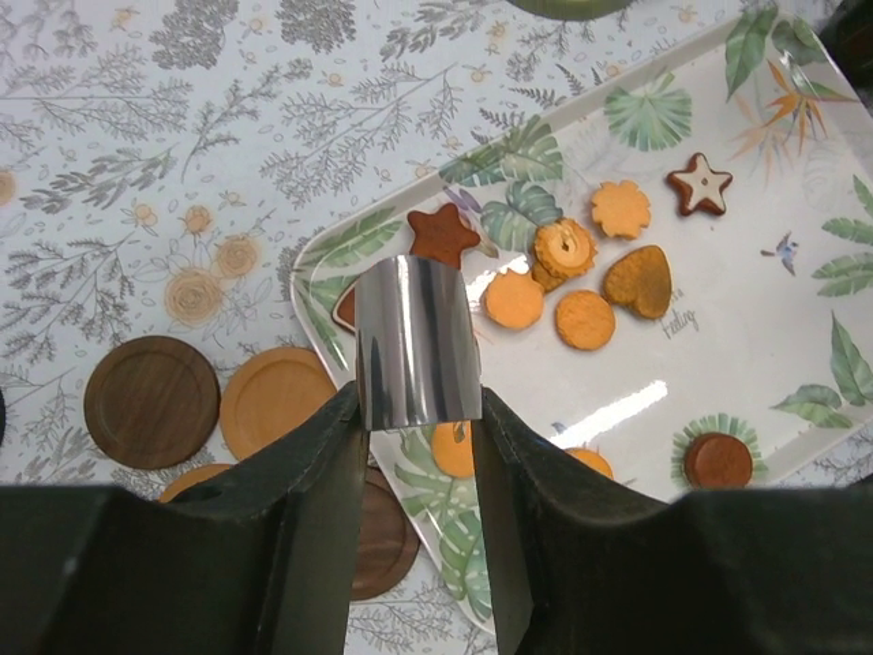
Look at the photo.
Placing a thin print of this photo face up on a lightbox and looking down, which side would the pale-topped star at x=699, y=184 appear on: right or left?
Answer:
right
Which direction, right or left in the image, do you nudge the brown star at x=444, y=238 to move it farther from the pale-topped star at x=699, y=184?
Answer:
left
